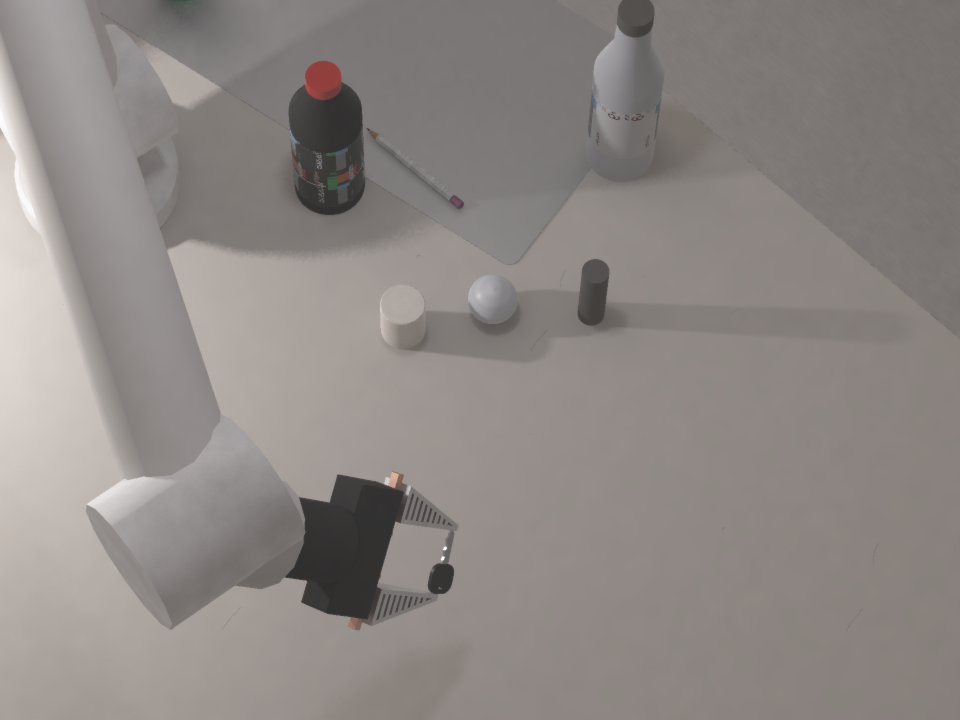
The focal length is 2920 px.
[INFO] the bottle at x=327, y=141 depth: 8ft
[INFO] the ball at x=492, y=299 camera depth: 8ft
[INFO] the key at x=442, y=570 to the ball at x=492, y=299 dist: 1ft
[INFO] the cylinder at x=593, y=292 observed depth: 8ft
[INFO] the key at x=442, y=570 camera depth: 8ft
